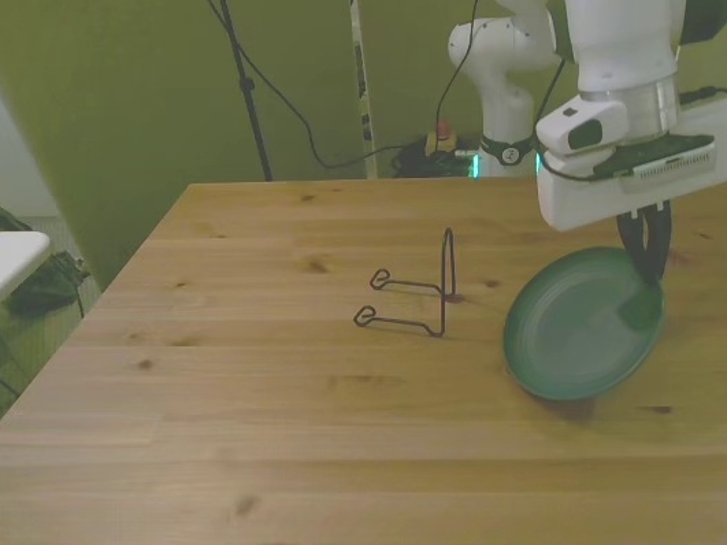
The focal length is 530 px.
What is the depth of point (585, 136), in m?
0.470
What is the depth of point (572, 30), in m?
0.465
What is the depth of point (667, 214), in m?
0.531
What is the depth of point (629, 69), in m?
0.448
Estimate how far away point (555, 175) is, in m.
0.488
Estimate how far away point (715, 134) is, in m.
0.501
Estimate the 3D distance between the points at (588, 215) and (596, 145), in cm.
7.3
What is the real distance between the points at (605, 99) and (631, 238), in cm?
15.2
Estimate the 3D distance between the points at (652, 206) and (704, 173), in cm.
5.6
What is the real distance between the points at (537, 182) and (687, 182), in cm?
14.4
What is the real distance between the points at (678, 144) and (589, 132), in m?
0.100
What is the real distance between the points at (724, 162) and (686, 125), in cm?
5.8
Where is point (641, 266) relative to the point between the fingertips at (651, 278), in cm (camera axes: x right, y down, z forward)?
-1.8, -1.5, -2.0
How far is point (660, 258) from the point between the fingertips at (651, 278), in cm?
3.1
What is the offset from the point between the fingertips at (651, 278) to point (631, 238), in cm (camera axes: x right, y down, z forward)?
-3.3, -4.4, -3.2
